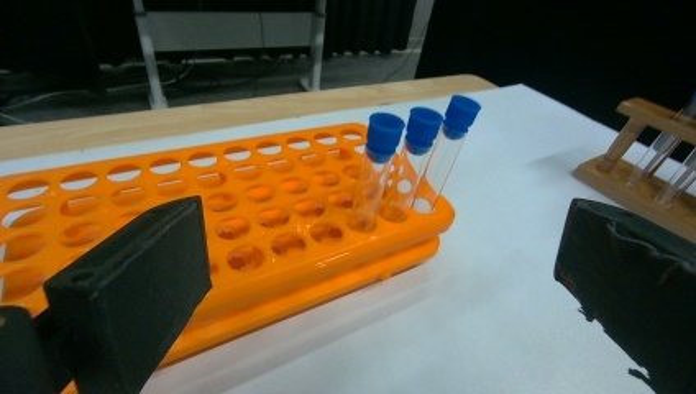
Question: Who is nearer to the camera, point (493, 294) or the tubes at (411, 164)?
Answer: The tubes at (411, 164).

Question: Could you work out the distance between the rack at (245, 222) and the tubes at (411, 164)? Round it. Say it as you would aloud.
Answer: Nine centimetres.

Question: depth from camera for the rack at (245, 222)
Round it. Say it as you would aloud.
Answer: Twenty centimetres.

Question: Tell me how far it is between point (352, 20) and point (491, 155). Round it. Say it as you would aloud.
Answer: Two hundred thirteen centimetres.

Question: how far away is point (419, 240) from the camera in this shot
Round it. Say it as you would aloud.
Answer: Twenty-two centimetres.

